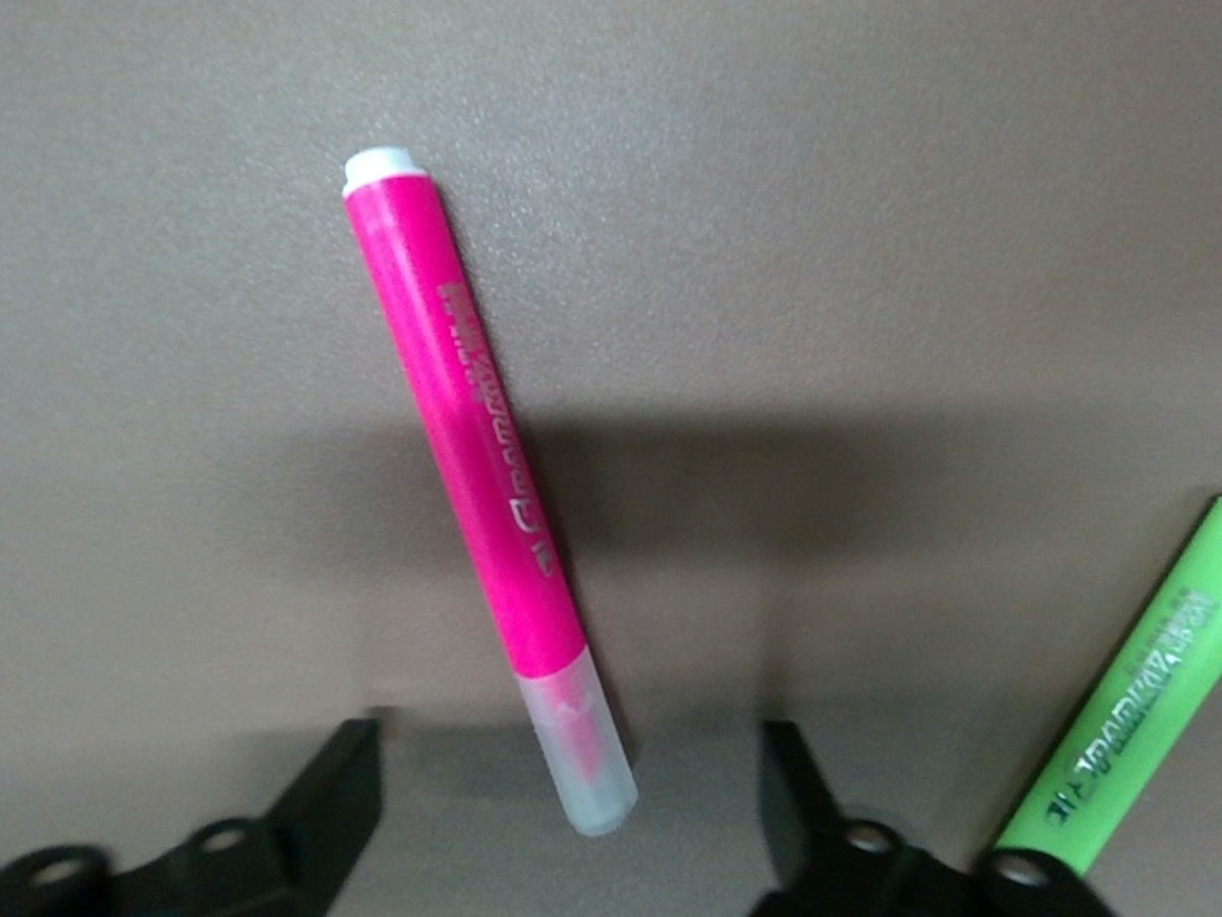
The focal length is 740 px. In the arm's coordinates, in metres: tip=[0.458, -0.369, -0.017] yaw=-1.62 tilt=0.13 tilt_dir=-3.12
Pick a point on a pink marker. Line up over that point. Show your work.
Pink marker: pixel (487, 516)
Where the gripper would land: (570, 746)
Offset right in the image ~ -0.011 m
Offset up in the image ~ 0.060 m
Image right, in the arm's axes = (cos(yaw), sin(yaw)) = (cos(-1.62), sin(-1.62)) = (-0.049, -0.999)
Image up, in the arm's axes = (-sin(yaw), cos(yaw)) = (0.999, -0.049)
Move = offset right * image right + offset up * image up = -0.011 * (-0.049, -0.999) + 0.060 * (0.999, -0.049) = (0.060, 0.008) m
Goal = tip + move = (0.458, -0.369) + (0.060, 0.008) = (0.518, -0.361) m
Distance to move = sqrt(0.060**2 + 0.008**2) = 0.061 m
Lined up to begin with (within 0.02 m)? 0.061 >= 0.02, so no
